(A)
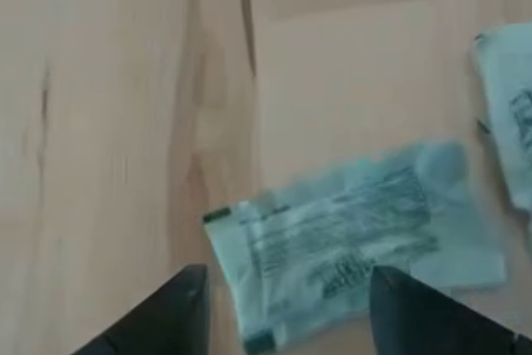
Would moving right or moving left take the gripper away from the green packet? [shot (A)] left
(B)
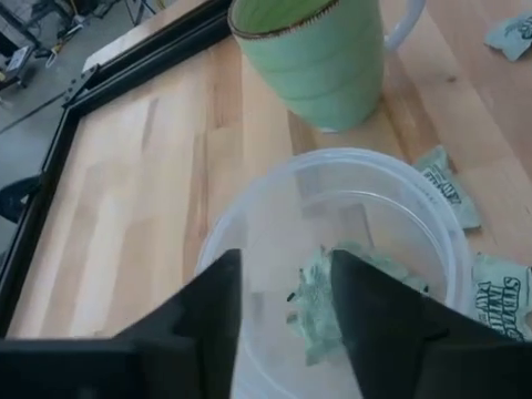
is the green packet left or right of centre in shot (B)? right
